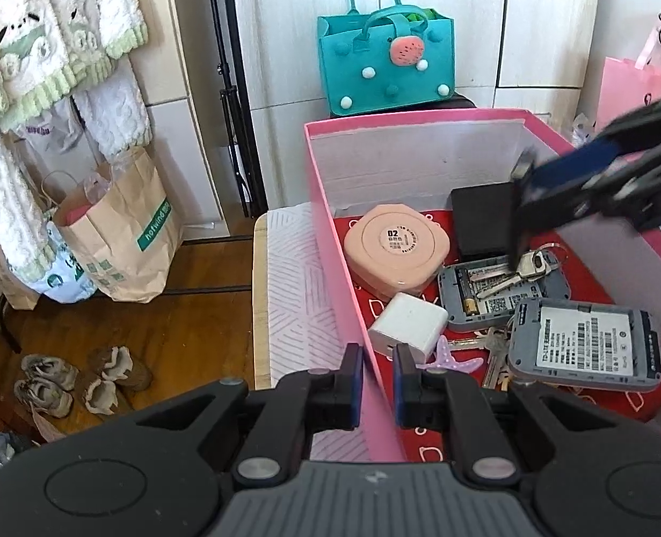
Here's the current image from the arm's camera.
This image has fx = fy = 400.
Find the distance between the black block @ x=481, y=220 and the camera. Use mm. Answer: I'd estimate 329 mm.
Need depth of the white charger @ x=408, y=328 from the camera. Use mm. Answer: 260 mm or so.
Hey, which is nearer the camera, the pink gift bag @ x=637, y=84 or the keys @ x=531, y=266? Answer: Looks like the keys.
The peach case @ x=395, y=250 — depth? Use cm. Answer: Somewhere near 30.0 cm.
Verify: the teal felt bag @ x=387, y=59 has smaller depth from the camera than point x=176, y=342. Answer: Yes
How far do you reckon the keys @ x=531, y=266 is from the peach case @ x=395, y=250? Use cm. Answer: Approximately 10.5 cm.
